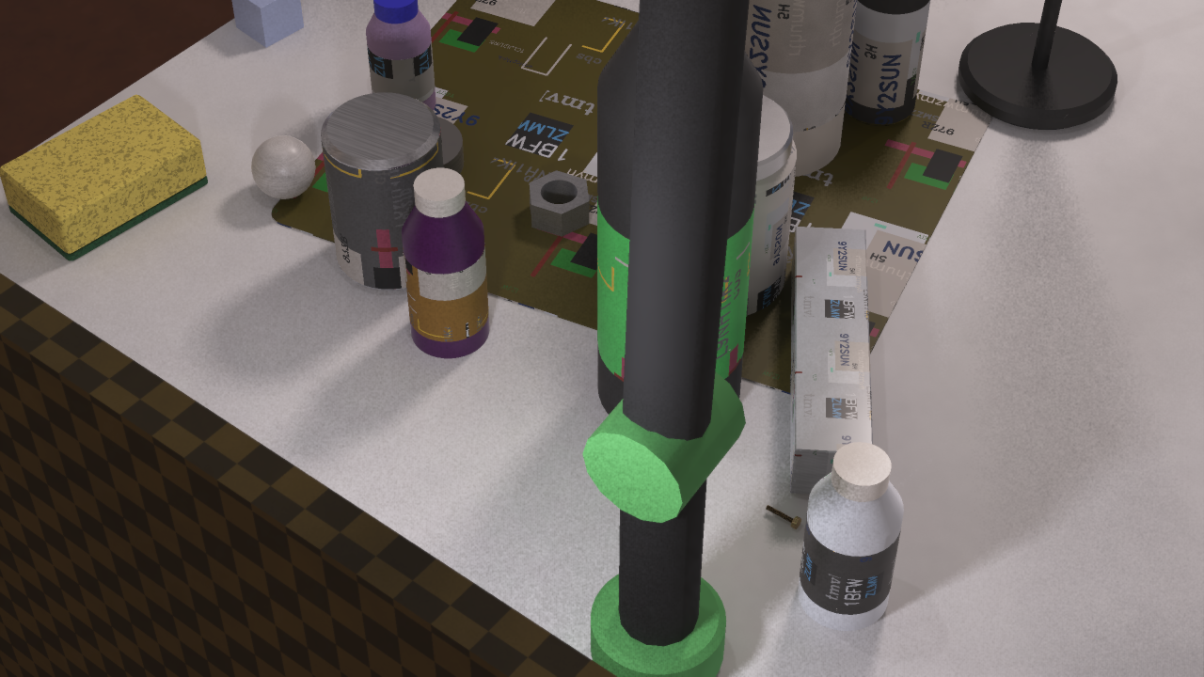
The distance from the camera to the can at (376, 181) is 1.18 meters.
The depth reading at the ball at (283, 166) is 1.28 meters.
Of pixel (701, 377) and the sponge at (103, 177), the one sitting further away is the sponge at (103, 177).
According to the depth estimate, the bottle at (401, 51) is 1.32 meters from the camera.
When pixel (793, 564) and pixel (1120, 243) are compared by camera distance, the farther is pixel (1120, 243).
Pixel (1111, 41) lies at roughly 1.44 meters from the camera.
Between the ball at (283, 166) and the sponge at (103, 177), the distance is 0.12 meters.
